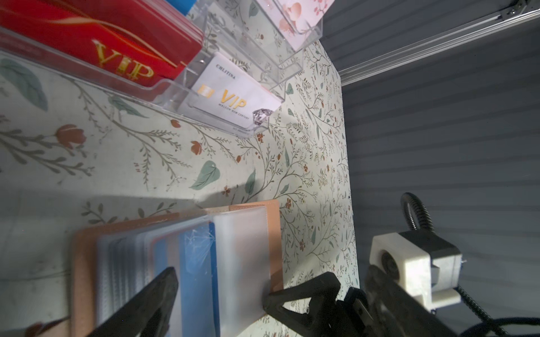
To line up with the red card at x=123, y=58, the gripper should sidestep left.
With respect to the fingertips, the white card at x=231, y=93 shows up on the left side of the frame.
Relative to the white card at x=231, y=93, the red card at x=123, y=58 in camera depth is closer.
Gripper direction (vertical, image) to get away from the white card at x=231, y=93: down.
